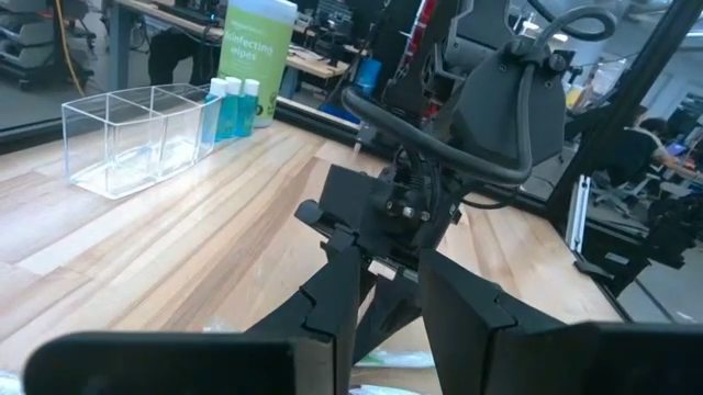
distance from camera to the point at <207, 278>? Tell me briefly.
The depth at the point at <207, 278> is 29.5 cm.
Given the point at <561, 238> and the point at <136, 166>, return the one farther from the camera. Use a full sentence.
Looking at the point at <561, 238> and the point at <136, 166>, the one further back is the point at <561, 238>.
Which object lies further away from the lens, the point at <297, 175> or the point at <118, 97>? Use a full sentence.
Between the point at <297, 175> and the point at <118, 97>, the greater distance from the camera belongs to the point at <297, 175>.
Estimate how far from the lens the rack @ <138, 138> is. Use a full sentence.
In camera coordinates, the rack @ <138, 138> has a depth of 34.9 cm.
Would you say the point at <191, 56> sits under 560 cm away from the camera? Yes or no?
Yes.
What's the depth to the point at <210, 356>? Use a full sentence.
From the lens, the point at <210, 356> is about 3.6 cm away.
